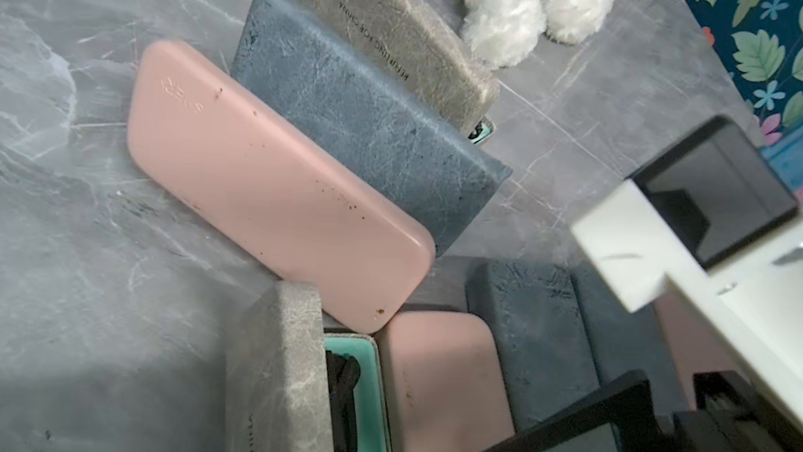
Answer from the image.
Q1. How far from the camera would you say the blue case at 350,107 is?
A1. 25.4 centimeters

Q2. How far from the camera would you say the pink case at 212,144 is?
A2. 22.4 centimeters

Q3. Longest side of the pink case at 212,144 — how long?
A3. 16.3 centimeters

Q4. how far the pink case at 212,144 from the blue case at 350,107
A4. 7.7 centimeters

